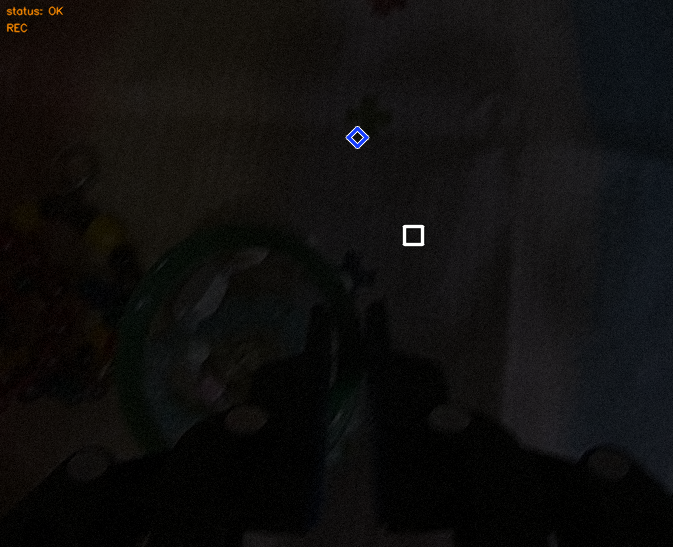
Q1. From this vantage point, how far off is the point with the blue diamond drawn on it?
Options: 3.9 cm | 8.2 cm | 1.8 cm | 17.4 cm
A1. 17.4 cm

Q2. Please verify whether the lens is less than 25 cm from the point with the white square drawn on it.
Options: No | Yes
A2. Yes

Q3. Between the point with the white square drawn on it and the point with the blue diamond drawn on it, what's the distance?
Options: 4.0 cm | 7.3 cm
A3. 4.0 cm

